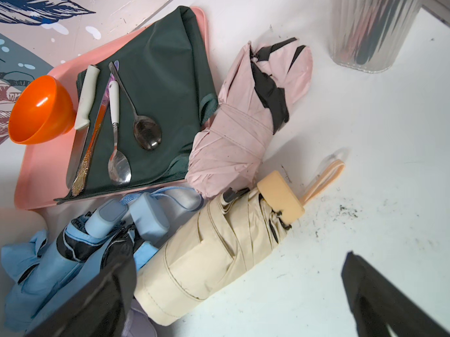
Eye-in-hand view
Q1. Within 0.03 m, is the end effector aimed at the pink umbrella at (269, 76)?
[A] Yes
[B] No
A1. [B] No

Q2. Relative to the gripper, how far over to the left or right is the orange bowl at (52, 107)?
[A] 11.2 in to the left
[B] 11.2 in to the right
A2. [A] 11.2 in to the left

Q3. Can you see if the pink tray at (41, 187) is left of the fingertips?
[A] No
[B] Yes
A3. [B] Yes

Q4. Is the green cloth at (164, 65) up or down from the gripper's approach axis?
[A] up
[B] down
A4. [A] up

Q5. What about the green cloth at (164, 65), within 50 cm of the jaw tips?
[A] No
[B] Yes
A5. [B] Yes

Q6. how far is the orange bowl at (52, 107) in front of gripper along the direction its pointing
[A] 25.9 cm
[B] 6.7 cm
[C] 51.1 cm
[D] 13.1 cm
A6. [A] 25.9 cm

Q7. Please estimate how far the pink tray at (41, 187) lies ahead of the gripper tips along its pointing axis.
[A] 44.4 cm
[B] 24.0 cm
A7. [B] 24.0 cm

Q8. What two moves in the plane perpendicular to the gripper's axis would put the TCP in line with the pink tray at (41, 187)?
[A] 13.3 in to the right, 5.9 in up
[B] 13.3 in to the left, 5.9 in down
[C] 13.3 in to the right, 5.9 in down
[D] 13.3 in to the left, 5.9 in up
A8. [B] 13.3 in to the left, 5.9 in down

